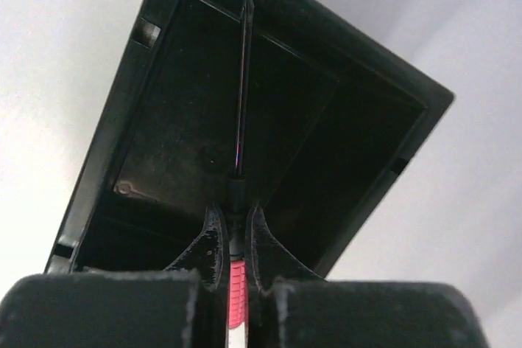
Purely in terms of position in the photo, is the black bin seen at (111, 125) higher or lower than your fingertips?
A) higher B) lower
A
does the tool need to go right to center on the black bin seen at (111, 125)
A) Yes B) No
B
